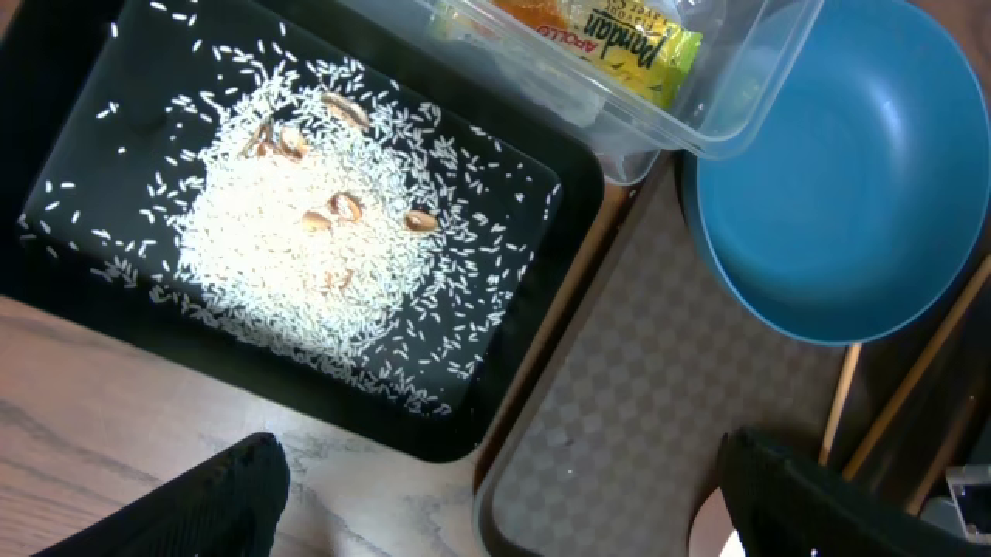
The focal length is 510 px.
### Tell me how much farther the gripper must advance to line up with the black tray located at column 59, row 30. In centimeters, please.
It's 18.7 cm.

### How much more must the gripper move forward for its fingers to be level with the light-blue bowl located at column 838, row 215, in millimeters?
255 mm from the fingertips.

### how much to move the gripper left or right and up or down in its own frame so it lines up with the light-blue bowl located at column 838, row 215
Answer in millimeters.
Move 232 mm right and 38 mm down.

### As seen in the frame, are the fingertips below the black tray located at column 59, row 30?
Yes.

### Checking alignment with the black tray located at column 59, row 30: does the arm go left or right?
Looks like left.

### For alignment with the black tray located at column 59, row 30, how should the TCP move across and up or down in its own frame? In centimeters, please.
It's 20.4 cm left and 7.5 cm up.

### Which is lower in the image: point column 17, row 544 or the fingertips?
In the image, point column 17, row 544 appears lower than the fingertips.

